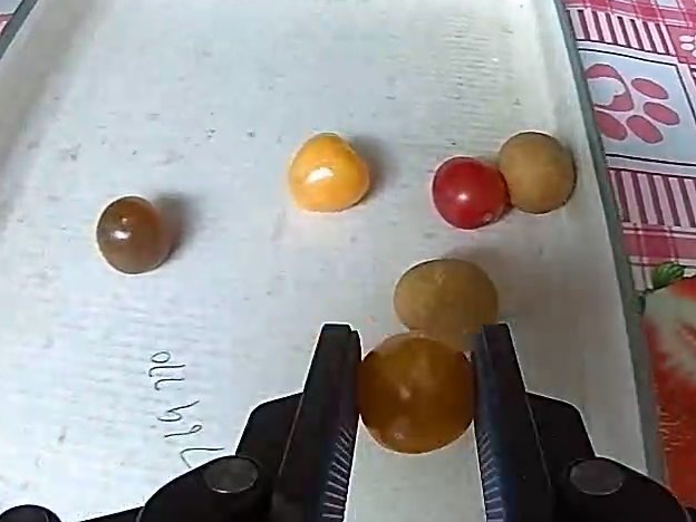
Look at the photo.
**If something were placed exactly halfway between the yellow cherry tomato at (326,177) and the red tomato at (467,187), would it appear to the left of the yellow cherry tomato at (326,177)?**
No

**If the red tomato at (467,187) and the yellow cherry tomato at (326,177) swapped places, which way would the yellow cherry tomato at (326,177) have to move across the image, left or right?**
Right

